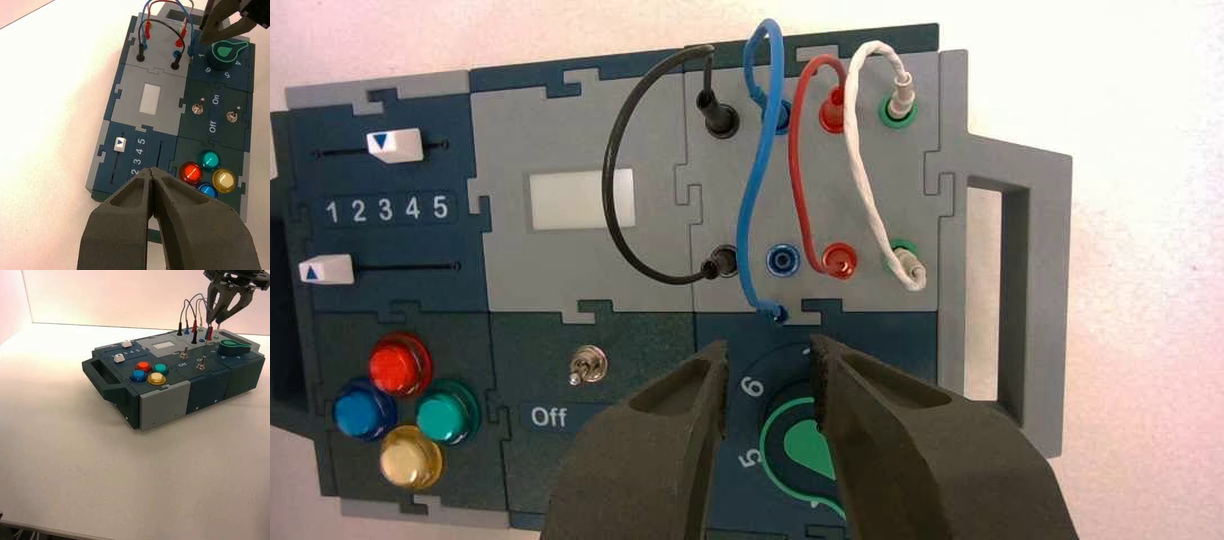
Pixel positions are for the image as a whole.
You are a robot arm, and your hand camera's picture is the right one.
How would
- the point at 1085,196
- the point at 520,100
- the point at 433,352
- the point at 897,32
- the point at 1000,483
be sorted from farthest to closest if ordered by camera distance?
1. the point at 1085,196
2. the point at 433,352
3. the point at 520,100
4. the point at 897,32
5. the point at 1000,483

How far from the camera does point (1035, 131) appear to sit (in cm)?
25.5

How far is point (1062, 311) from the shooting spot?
0.181 meters

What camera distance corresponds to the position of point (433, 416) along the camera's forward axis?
22.3 centimetres

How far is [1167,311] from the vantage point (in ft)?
0.830

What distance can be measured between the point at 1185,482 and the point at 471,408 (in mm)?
377

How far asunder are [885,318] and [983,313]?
0.109 m

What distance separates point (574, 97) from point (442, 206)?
0.082 m

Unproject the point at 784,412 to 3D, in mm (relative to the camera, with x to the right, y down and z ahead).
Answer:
(15, 56, 184)

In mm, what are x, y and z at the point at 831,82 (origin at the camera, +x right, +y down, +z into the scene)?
(34, -72, 186)

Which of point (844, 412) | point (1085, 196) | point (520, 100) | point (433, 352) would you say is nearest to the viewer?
point (844, 412)

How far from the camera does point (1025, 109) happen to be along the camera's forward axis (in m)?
0.255

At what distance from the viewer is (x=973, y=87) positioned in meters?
0.258

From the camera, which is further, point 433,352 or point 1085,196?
point 1085,196

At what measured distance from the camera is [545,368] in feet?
0.725

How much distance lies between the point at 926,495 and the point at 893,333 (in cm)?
12.4

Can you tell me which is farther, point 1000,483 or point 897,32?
point 897,32

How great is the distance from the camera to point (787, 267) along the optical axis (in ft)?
0.641

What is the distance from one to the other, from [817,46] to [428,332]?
8.68 inches

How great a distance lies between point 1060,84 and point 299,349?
43.0 centimetres

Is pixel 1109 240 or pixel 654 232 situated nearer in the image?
pixel 654 232

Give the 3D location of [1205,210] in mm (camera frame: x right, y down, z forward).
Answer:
(238, -29, 246)

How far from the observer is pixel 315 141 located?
0.748ft
